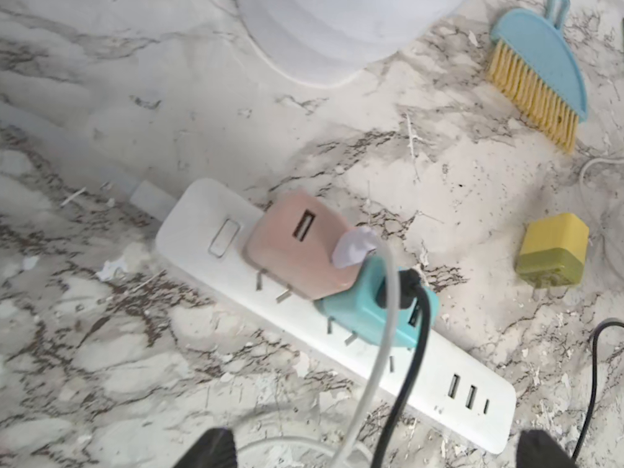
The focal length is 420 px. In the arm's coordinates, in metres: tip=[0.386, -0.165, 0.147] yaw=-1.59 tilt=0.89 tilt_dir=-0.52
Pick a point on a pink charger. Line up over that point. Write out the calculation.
Pink charger: at (296, 243)
Going straight down, the gripper lands at: (233, 387)
Error right in the image ≈ 0.002 m
Error up in the image ≈ 0.055 m
Image right, in the arm's axes = (cos(yaw), sin(yaw)) = (cos(-1.59), sin(-1.59)) = (-0.019, -1.000)
Image up, in the arm's axes = (-sin(yaw), cos(yaw)) = (1.000, -0.019)
Move = error right × image right + error up × image up = 0.002 × (-0.019, -1.000) + 0.055 × (1.000, -0.019) = (0.055, -0.003) m
New position = tip + move = (0.386, -0.165) + (0.055, -0.003) = (0.441, -0.168) m
Length of the move = √(0.055² + (-0.003)²) = 0.055 m
Lined up to begin with (within 0.02 m)? 0.055 ≥ 0.02, so no
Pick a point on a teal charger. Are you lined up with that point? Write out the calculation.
Teal charger: at (368, 308)
Going straight down, the gripper lands at: (233, 387)
Error right in the image ≈ 0.034 m
Error up in the image ≈ 0.033 m
Image right, in the arm's axes = (cos(yaw), sin(yaw)) = (cos(-1.59), sin(-1.59)) = (-0.019, -1.000)
Image up, in the arm's axes = (-sin(yaw), cos(yaw)) = (1.000, -0.019)
Move = error right × image right + error up × image up = 0.034 × (-0.019, -1.000) + 0.033 × (1.000, -0.019) = (0.032, -0.035) m
New position = tip + move = (0.386, -0.165) + (0.032, -0.035) = (0.418, -0.200) m
Length of the move = √(0.032² + (-0.035)²) = 0.047 m
Lined up (within 0.02 m)? 0.047 ≥ 0.02, so no
